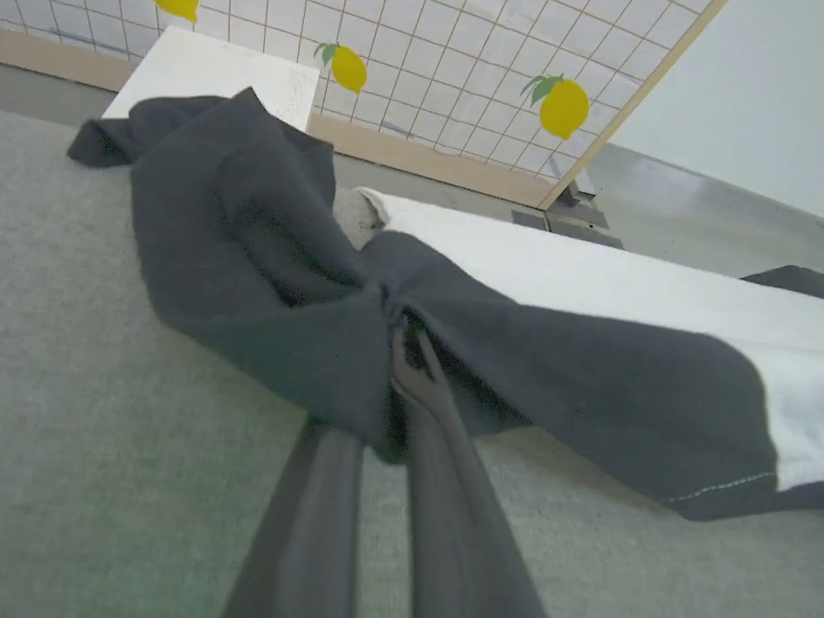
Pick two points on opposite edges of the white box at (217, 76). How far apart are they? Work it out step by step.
Real size ≈ 22.8 cm
Endpoints: (133, 71), (317, 84)
Apparent size = sqrt((317 - 133)^2 + (84 - 71)^2) = 184 px
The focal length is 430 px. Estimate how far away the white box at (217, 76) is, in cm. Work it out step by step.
Distance from the camera = focal length * real size / apparent size = 430 * 22.8 / 184 = 53.3 cm
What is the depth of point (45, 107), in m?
0.607
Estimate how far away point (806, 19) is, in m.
0.641
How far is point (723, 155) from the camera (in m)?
0.863
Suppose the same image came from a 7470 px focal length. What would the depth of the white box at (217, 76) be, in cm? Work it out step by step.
Distance from the camera = focal length * real size / apparent size = 7470 * 22.8 / 184 = 925.6 cm
